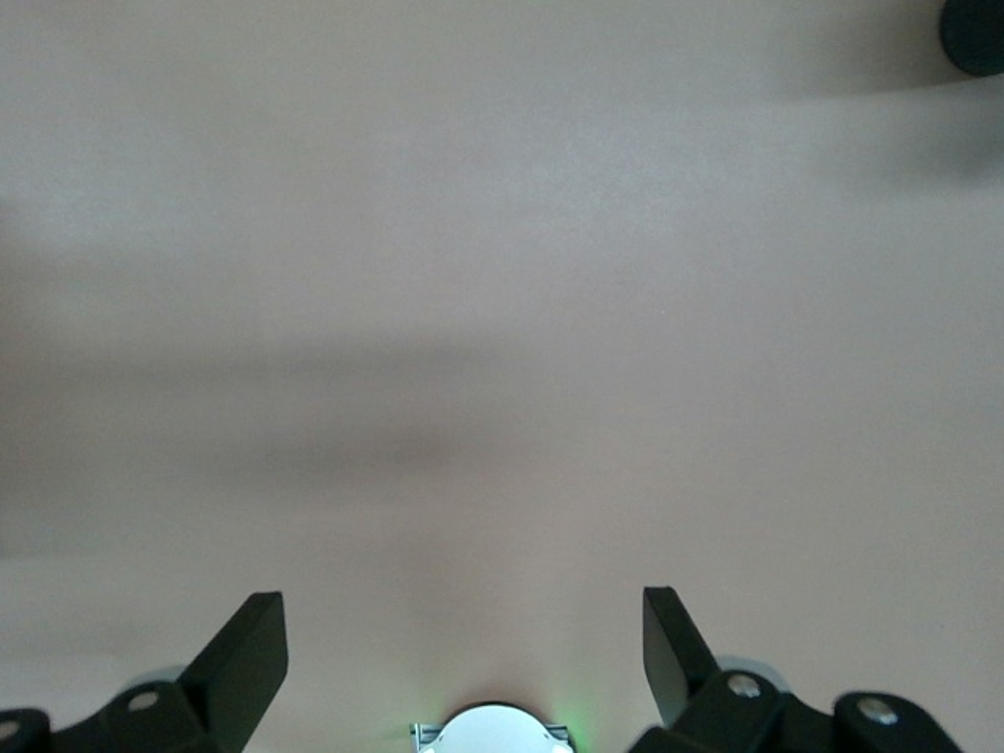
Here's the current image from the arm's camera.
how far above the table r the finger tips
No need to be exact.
about 47 centimeters

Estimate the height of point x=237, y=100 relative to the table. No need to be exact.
about 0 centimeters

